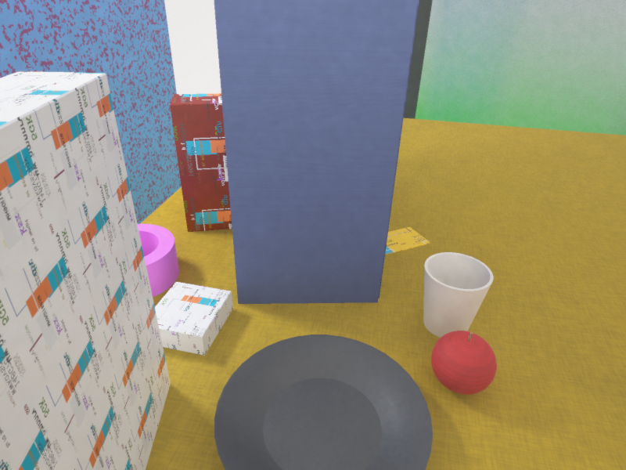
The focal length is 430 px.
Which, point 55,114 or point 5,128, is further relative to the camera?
point 55,114

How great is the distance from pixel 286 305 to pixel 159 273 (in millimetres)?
161

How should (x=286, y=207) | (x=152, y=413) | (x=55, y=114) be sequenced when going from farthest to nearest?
(x=286, y=207) > (x=152, y=413) > (x=55, y=114)

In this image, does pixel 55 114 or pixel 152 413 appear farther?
pixel 152 413

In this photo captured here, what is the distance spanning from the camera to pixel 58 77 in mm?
257

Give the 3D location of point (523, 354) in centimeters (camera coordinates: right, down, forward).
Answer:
(23.0, 13.0, 46.9)

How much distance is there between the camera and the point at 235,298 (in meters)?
0.538

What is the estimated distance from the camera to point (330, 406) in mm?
400

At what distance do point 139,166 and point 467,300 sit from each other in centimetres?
105.4

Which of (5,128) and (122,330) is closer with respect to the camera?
(5,128)

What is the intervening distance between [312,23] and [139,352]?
30.9 cm

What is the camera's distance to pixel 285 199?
45.9 cm

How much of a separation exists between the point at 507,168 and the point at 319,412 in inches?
30.01

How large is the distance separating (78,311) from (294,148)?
257 mm

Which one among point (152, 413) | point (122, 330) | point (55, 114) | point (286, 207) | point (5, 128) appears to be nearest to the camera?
point (5, 128)

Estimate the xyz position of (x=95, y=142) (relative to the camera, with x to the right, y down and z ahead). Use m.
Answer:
(-0.131, -0.056, 0.260)

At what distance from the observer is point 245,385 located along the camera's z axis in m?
0.403

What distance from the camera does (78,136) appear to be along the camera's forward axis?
0.783 feet

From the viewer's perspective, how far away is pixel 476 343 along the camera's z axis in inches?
15.90

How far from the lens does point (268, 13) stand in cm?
36.8

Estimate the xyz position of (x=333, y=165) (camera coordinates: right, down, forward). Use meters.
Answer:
(0.021, -0.071, 0.442)

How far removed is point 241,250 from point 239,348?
10.8cm

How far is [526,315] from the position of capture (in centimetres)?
52.5
